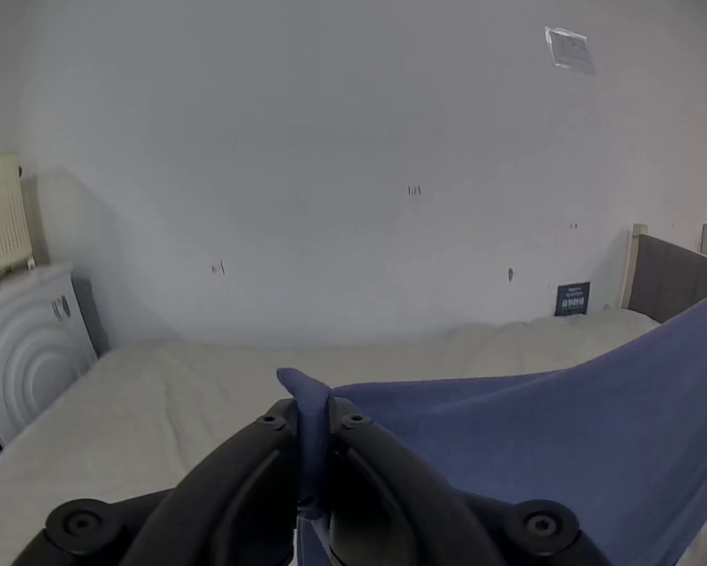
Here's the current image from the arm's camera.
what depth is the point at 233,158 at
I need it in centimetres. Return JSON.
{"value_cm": 84.0}

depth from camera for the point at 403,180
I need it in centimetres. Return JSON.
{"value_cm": 87.9}

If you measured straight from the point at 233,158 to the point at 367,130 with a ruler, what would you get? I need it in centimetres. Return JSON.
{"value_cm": 41.4}

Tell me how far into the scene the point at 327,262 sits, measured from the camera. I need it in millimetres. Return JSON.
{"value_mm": 953}

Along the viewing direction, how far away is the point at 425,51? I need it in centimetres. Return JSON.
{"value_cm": 74.8}

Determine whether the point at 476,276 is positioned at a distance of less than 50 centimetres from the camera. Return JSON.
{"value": false}

